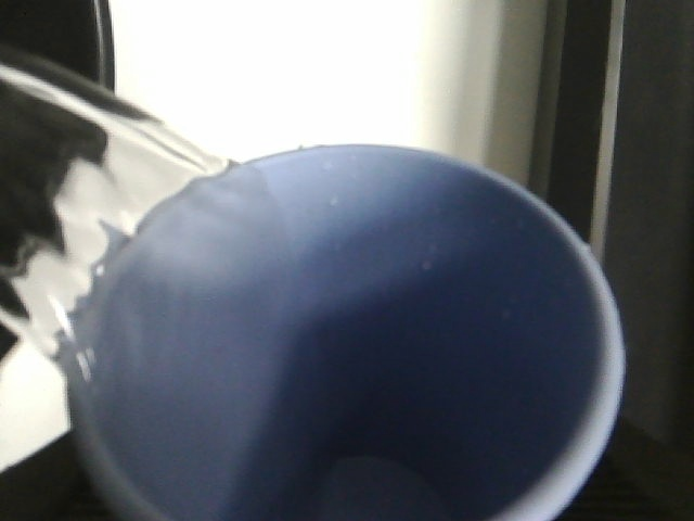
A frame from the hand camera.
How far away does pixel (x=139, y=342) sit from the point where this was shot?
Answer: 0.090 metres
How much farther off is pixel (x=434, y=358) than pixel (x=509, y=254)?
Answer: 0.026 metres
What's the range from the camera to pixel (x=61, y=440)?
Answer: 0.078 metres
Which one is deeper in the image, pixel (x=489, y=50) or pixel (x=220, y=347)?
Answer: pixel (x=489, y=50)
How far from the camera would you say pixel (x=114, y=346) is?
Answer: 0.083 metres
